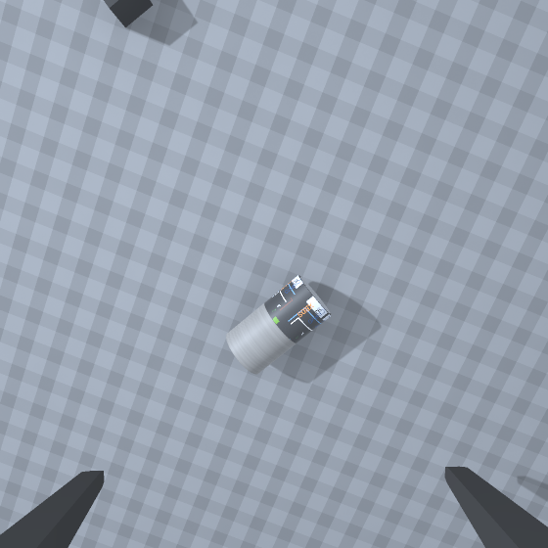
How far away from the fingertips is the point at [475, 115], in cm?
23.8 centimetres
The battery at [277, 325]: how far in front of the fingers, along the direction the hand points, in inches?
4.7 inches
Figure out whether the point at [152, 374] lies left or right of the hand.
left
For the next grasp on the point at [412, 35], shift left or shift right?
right
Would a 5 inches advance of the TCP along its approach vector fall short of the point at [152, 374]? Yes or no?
yes
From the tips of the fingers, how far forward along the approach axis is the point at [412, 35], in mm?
146 millimetres
